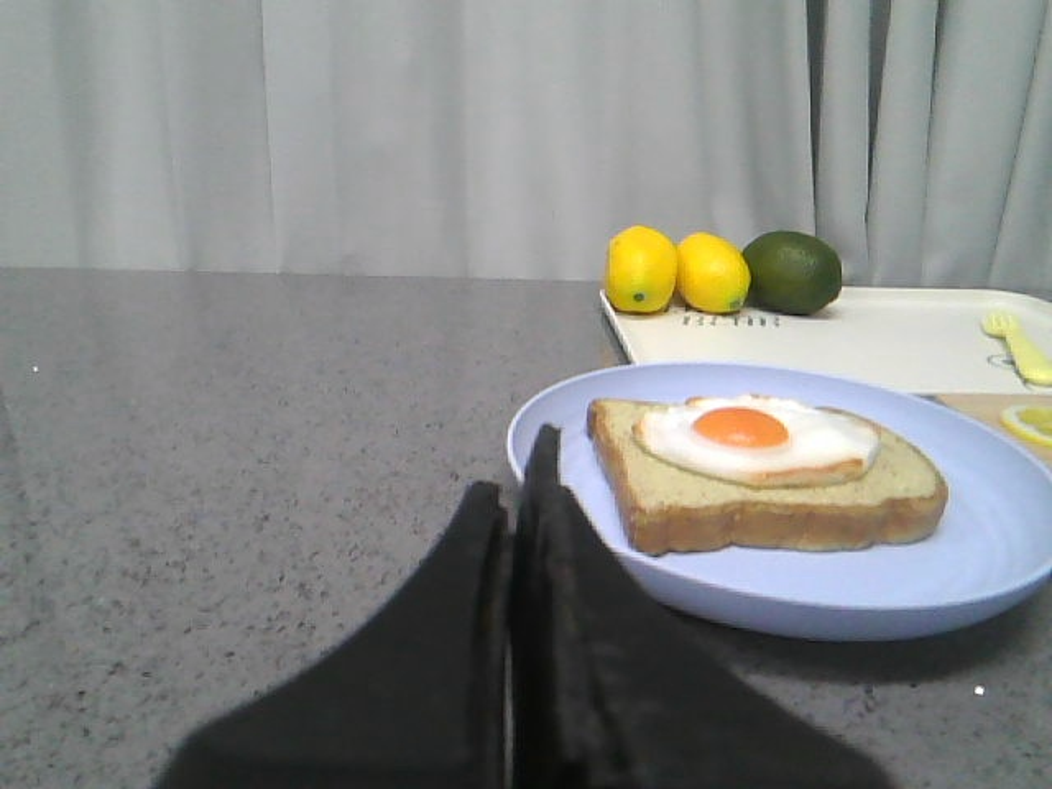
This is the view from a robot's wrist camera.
Would the bread at (674, 508) need a longer hook than the green fruit at (798, 275) to pull it in to the camera?
A. no
B. yes
A
If the lens is focused on the bread at (674, 508), should I tell the photographer to turn the focus nearer or farther to sharpen the green fruit at (798, 275)?
A. nearer
B. farther
B
Suppose you trimmed away the right half of the picture. Would most of the green fruit at (798, 275) remain?
A. yes
B. no
B
